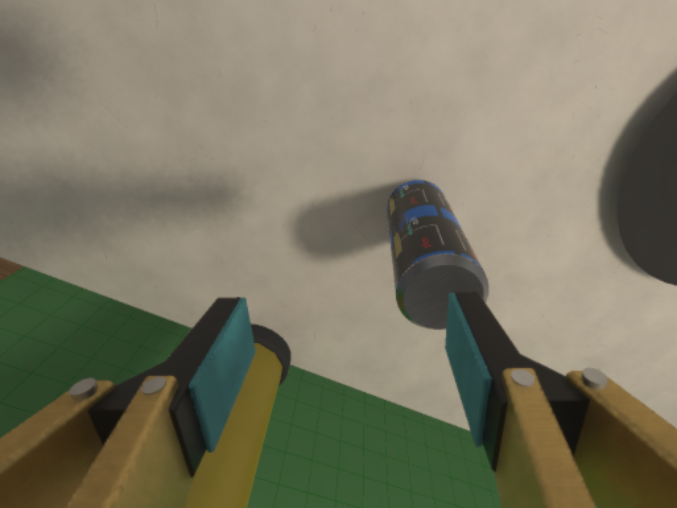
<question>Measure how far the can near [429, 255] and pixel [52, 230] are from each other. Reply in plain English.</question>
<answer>approx 0.360 metres</answer>
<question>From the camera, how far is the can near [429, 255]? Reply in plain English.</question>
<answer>The camera is 0.187 metres from the can near [429, 255].</answer>
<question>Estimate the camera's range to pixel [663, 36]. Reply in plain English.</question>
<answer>0.224 metres from the camera.</answer>
